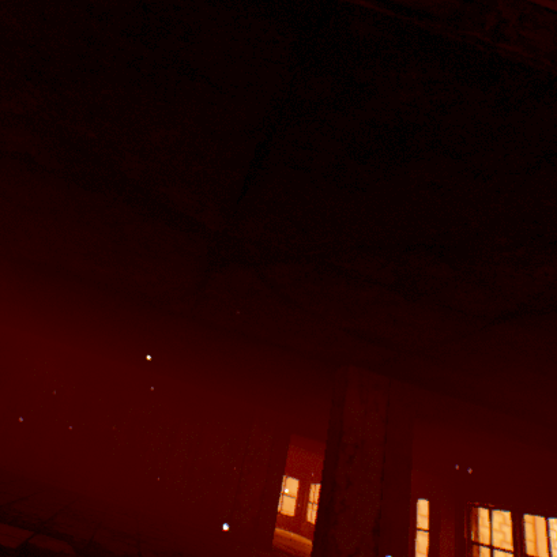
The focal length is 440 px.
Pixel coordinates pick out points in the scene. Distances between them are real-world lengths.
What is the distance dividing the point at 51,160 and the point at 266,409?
27.9 feet

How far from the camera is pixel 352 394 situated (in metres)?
6.01

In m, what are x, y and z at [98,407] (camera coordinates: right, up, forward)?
(-3.99, -2.81, 9.46)

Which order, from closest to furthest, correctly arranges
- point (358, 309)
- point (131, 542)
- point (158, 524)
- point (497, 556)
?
1. point (358, 309)
2. point (131, 542)
3. point (158, 524)
4. point (497, 556)

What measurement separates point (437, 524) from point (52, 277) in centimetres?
1003

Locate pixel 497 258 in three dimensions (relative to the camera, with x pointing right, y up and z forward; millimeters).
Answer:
(1490, 165, 3259)

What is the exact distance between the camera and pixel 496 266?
3.36 metres

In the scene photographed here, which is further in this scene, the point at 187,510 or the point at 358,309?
the point at 187,510

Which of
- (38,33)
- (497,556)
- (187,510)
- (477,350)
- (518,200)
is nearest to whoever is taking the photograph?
(38,33)

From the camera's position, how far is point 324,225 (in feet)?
9.89

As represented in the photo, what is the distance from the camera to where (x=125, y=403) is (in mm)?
9672

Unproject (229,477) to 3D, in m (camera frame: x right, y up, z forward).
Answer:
(-1.14, -4.24, 9.86)

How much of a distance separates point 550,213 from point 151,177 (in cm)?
234

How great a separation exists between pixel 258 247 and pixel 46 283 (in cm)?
390

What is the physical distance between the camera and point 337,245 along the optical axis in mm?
3293

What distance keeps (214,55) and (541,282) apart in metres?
2.88

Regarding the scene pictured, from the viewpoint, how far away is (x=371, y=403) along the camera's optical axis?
604cm

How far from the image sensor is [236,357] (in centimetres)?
722

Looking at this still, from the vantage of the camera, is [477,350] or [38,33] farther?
[477,350]

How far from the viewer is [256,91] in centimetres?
187

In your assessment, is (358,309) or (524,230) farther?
(358,309)

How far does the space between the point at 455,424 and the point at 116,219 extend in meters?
5.17

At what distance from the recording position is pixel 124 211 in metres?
3.79
